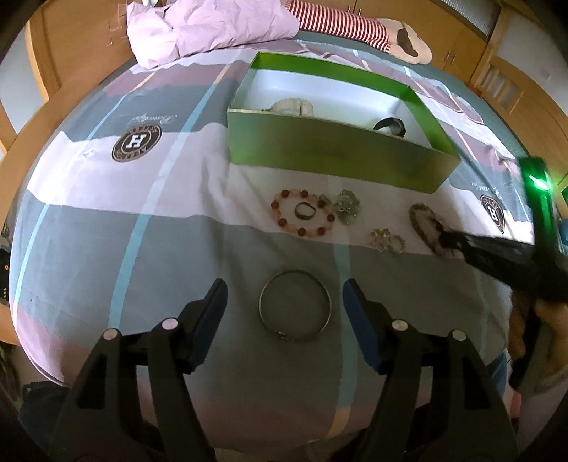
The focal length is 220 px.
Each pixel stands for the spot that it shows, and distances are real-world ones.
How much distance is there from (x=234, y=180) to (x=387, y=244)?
0.570 ft

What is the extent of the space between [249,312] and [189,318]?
0.312 ft

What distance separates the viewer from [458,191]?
26.9 centimetres

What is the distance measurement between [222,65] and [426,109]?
42.2 centimetres

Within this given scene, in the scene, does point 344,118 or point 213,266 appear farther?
point 344,118

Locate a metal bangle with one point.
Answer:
[295, 306]

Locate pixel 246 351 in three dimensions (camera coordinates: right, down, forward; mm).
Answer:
(-29, 96, 147)

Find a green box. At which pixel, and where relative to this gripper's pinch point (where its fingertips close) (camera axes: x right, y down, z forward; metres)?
(320, 149), offset (0.036, -0.112, 0.080)

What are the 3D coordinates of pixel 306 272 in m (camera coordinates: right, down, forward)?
(0.019, 0.040, 0.185)

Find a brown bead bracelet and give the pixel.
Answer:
[426,224]

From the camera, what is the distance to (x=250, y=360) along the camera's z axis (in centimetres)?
14.4

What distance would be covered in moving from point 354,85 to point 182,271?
1.236 ft

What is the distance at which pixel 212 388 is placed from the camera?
12.8cm

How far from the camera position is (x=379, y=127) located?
0.974 feet

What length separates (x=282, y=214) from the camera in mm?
209

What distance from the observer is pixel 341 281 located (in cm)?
18.4

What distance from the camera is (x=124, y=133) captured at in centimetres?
24.8

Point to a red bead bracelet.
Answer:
(305, 217)

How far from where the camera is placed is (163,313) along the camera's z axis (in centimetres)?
15.1

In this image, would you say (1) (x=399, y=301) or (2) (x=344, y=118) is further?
(2) (x=344, y=118)

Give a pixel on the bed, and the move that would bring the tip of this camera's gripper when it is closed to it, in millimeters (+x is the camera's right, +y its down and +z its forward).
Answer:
[107,220], offset (-194, -40, 51)

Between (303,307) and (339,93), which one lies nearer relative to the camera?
(303,307)
